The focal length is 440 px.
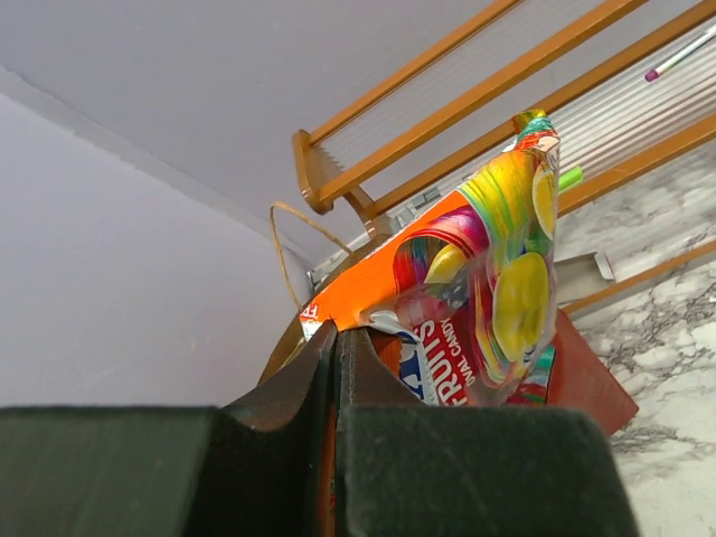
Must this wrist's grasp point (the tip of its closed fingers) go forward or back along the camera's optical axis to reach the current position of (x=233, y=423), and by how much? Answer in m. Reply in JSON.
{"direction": "back", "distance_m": 0.114}

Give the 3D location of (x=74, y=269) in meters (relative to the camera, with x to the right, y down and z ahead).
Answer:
(-0.277, -0.005, 0.419)

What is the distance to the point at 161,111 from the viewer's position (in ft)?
1.74

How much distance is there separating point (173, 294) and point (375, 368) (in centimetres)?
46.2

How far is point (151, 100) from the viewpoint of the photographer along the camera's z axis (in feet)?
1.70

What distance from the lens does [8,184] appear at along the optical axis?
0.41 metres

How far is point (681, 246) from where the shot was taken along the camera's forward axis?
486 mm

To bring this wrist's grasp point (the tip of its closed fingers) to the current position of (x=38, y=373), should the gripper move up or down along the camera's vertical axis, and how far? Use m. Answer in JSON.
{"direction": "down", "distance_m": 0.061}

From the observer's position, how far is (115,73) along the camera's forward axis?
19.06 inches

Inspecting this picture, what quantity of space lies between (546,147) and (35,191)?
0.47 m

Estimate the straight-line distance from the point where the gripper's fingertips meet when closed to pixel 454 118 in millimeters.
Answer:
269

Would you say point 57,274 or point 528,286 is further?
point 57,274

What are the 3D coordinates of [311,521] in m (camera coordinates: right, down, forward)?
(-0.008, 0.040, 0.070)

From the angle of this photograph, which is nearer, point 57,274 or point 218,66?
point 57,274

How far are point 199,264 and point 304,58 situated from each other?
0.29 m

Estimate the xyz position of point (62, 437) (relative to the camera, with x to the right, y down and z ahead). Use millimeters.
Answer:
(-22, 12, 32)

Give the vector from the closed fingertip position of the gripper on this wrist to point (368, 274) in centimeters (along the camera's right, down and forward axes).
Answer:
(0.9, -1.8, -1.6)

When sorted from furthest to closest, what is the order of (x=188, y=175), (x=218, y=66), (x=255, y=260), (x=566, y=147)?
(x=255, y=260), (x=188, y=175), (x=218, y=66), (x=566, y=147)

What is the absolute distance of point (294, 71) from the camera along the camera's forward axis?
1.725ft

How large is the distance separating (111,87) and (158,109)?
0.05 metres

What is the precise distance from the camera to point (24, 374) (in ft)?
1.11

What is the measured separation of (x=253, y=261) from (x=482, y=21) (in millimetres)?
444

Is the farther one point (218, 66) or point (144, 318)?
point (218, 66)

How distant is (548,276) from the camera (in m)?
0.18

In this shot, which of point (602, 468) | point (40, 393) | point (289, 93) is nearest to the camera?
point (602, 468)

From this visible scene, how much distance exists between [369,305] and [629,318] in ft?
1.53

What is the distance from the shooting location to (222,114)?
1.810 feet
